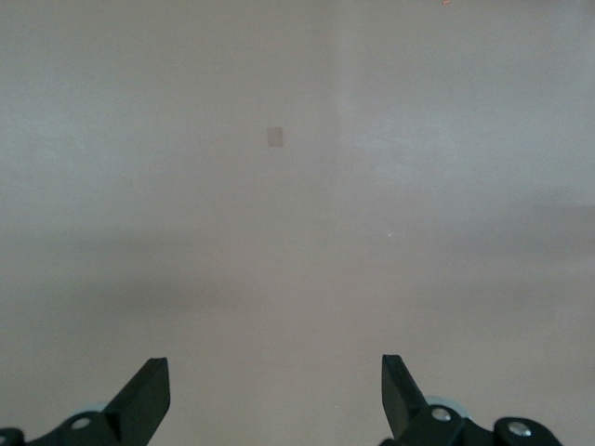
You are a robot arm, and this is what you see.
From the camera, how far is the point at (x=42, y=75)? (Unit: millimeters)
527 millimeters
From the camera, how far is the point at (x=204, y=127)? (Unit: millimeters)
555 millimeters
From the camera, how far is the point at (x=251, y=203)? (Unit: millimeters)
576 millimeters
